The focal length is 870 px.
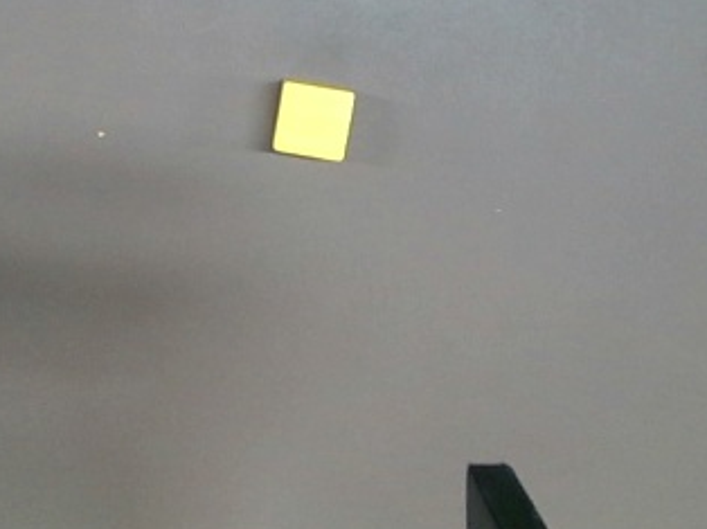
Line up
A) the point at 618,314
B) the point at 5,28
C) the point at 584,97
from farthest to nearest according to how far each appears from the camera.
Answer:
the point at 618,314 → the point at 584,97 → the point at 5,28

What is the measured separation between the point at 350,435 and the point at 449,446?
7.9 centimetres

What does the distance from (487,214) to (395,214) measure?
0.229 ft

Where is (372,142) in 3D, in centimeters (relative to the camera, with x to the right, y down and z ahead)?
(1.4, -9.2, 65.1)

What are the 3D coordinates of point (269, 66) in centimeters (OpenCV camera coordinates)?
(-6.2, -14.6, 63.1)

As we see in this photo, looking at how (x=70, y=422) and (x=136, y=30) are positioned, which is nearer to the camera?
(x=136, y=30)

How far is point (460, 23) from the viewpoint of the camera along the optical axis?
2.081ft

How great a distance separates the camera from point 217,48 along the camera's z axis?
0.624 metres

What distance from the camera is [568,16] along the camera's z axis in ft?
2.097

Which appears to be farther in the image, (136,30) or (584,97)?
(584,97)

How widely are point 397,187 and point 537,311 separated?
146 mm

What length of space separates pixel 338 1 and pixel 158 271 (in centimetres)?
24.5

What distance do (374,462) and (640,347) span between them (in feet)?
0.739

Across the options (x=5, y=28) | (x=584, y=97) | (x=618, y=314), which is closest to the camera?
(x=5, y=28)

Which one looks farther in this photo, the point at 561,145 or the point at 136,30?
the point at 561,145

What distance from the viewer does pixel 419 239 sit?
0.673 m

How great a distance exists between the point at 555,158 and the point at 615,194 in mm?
55

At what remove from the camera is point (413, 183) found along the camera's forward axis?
2.170 feet

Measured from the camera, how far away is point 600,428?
2.374 ft

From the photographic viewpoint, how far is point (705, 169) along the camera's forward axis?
67.7 centimetres

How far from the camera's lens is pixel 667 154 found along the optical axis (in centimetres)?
67.2

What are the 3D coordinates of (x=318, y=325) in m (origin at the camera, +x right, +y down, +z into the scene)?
(-0.028, 0.046, 0.683)

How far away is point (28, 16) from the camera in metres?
0.605
